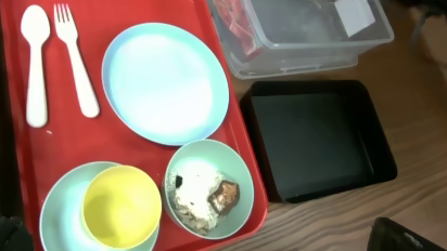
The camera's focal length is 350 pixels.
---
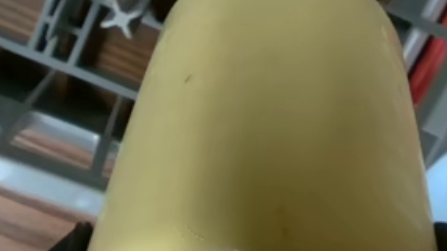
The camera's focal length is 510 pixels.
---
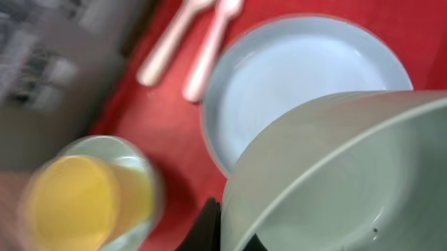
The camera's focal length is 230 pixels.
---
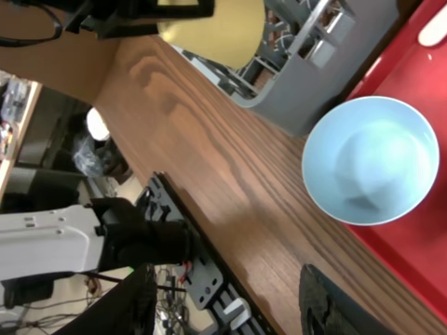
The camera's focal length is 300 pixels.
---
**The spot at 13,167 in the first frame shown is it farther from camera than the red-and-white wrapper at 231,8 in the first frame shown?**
no

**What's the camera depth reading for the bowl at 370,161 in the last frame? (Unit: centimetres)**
Maybe 30.9 cm.

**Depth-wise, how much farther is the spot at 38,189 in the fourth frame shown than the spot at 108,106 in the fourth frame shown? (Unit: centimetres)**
Estimated 168.3 cm.

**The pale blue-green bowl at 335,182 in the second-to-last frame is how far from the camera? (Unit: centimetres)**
Roughly 11.5 cm.

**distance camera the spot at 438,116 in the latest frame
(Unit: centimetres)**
The depth is 27.7 cm.

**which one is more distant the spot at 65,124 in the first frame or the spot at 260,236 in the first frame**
The spot at 260,236 in the first frame is more distant.

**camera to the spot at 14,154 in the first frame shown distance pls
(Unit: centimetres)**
Around 36.9 cm.

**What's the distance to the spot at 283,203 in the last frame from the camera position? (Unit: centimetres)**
37.7 cm from the camera.

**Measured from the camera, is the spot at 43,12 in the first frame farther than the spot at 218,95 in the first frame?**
no

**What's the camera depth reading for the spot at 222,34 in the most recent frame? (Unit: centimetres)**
The spot at 222,34 in the most recent frame sits about 27.7 cm away.

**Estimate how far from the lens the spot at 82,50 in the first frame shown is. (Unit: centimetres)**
I'd say 44.6 cm.

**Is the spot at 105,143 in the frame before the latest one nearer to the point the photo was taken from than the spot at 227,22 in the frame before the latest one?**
yes

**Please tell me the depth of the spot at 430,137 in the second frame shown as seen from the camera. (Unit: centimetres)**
Somewhere near 16.8 cm.

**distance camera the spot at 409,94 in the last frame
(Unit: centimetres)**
I'd say 29.7 cm.

